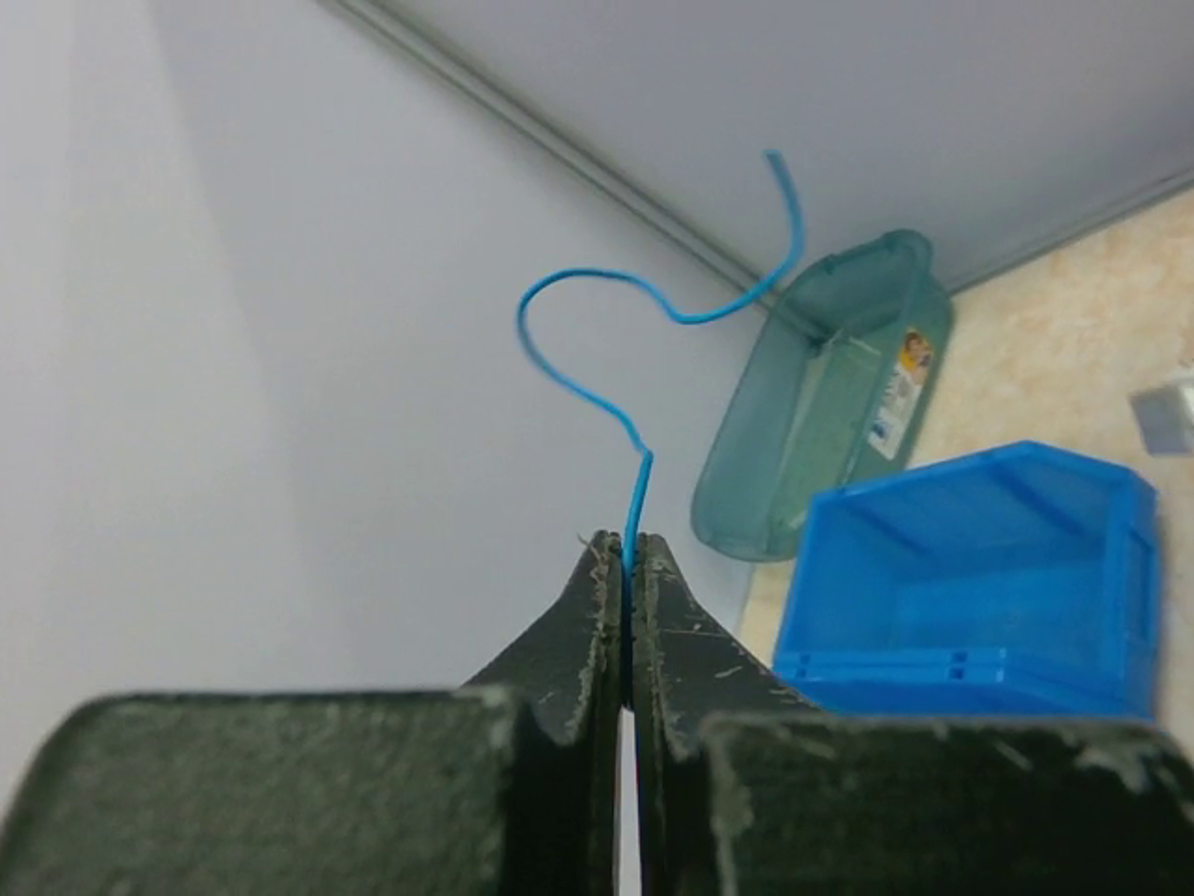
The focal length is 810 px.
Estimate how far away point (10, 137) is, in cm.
64.9
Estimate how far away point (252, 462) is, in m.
0.689
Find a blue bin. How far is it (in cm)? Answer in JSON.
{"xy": [976, 577], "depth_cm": 64.2}
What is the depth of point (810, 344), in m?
1.004
